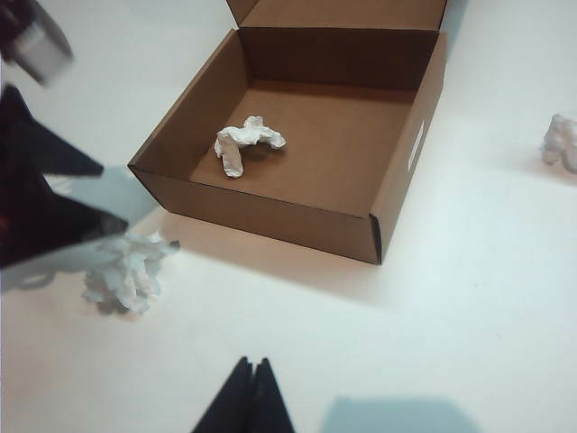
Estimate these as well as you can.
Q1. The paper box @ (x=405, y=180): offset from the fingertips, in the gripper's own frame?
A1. Right: 86 millimetres, down: 54 millimetres, forward: 209 millimetres

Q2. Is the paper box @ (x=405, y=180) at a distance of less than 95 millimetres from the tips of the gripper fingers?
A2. No

